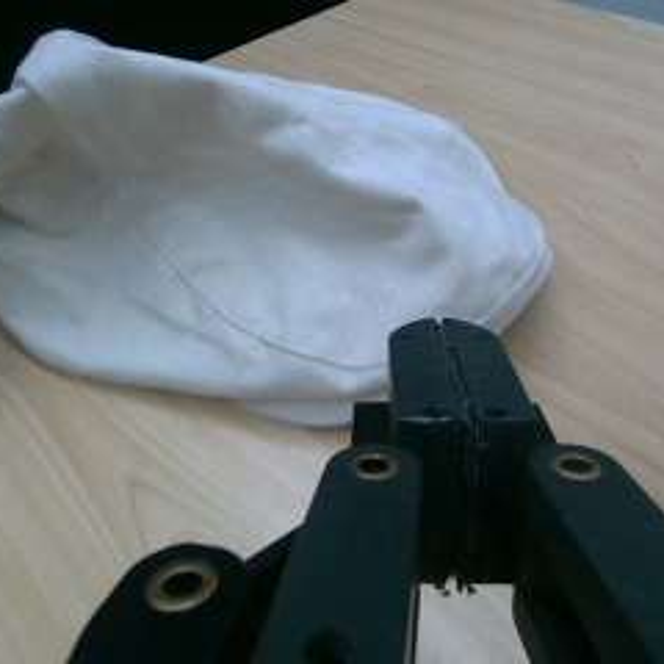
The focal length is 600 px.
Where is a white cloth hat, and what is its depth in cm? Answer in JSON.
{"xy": [233, 219], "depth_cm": 22.4}
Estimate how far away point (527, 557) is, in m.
0.076
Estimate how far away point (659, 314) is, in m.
0.244
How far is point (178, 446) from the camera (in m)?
0.215
